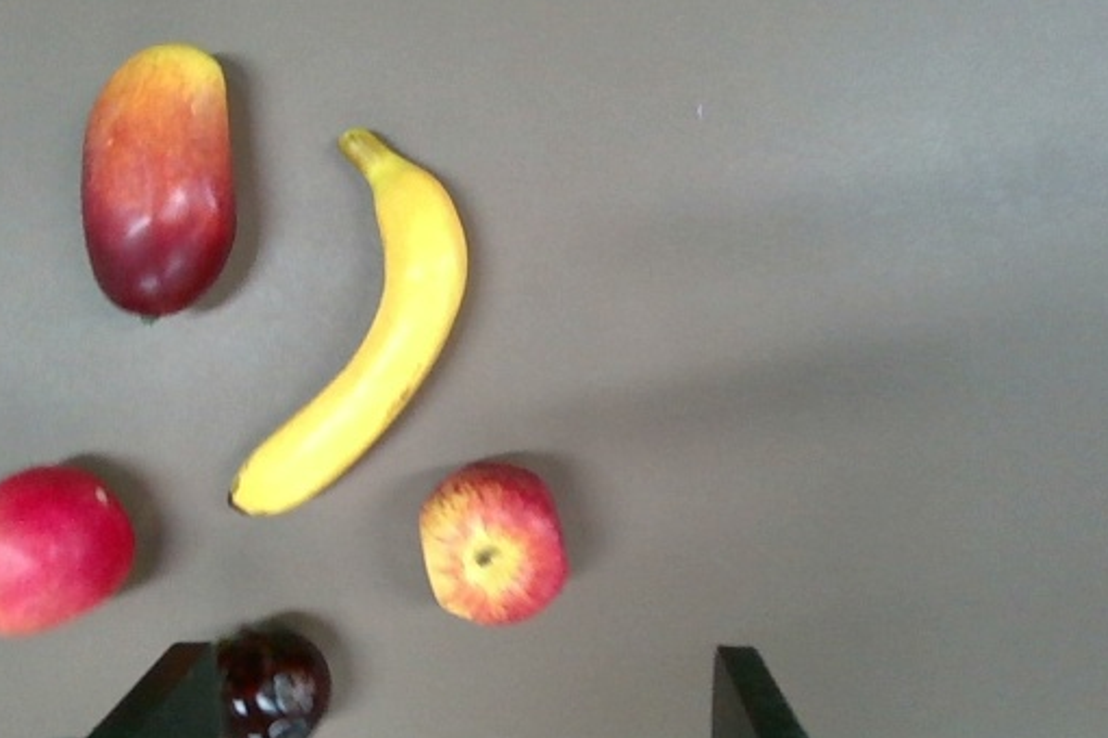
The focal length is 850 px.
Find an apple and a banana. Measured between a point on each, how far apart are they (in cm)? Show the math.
Apple: pixel (489, 524), depth ≈ 36.7 cm
Banana: pixel (340, 426), depth ≈ 38.5 cm
Difference across the image ≈ 8.0 cm
Depth difference = 38.5 - 36.7 = 1.8 cm
Straight-line distance = √(difference across the image² + depth difference²) = √(8.0² + 1.8²) = 8.2 cm
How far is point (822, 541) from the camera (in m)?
0.432
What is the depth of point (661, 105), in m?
0.406
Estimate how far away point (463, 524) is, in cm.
36.7
